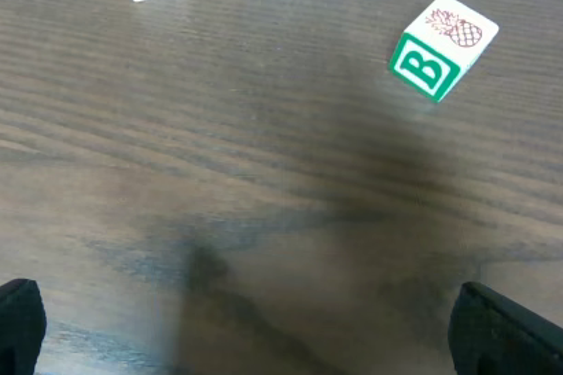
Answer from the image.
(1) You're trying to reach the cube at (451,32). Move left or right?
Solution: Right, no doubt.
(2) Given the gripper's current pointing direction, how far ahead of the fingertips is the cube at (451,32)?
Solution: About 124 millimetres, forward only.
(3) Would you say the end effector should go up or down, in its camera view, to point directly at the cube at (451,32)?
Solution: Up in the wrist-cam view.
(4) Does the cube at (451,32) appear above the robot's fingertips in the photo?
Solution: Yes.
